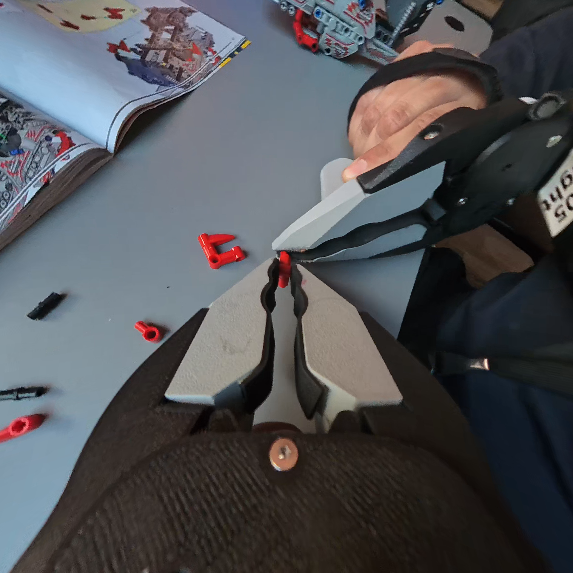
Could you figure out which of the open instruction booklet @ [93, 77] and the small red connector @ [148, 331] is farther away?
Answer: The open instruction booklet is farther.
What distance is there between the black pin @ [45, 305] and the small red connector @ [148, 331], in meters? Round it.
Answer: That's roughly 0.05 meters.
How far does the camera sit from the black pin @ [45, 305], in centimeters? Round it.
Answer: 13 centimeters, roughly.
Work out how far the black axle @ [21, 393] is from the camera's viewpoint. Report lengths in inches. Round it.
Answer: 4 inches or so.
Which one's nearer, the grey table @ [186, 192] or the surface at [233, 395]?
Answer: That's the surface at [233, 395].
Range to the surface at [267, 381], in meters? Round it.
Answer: The depth is 0.08 meters.
